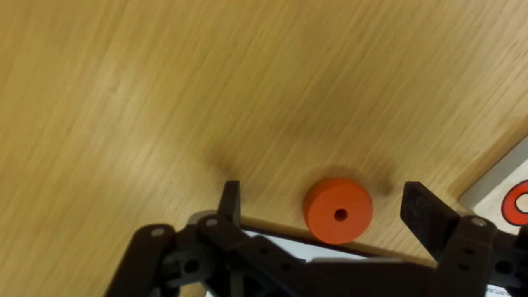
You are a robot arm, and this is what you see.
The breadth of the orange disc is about 3.7cm.
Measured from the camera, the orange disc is 15.8cm away.
